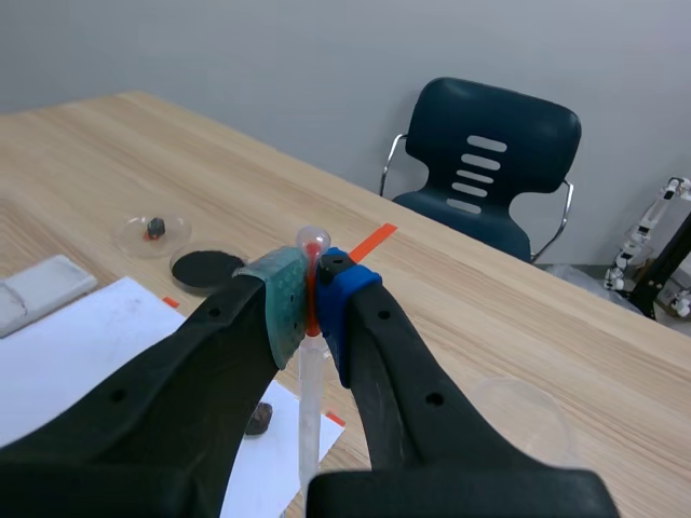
Pick the farther one: the point at [636, 290] or the point at [219, 86].
=> The point at [636, 290] lies farther out.
Pick the farther one: the point at [78, 411] or the point at [238, 107].
=> The point at [238, 107] lies farther out.
Pick the farther one: the point at [673, 53] or the point at [151, 378].
=> The point at [673, 53] lies farther out.
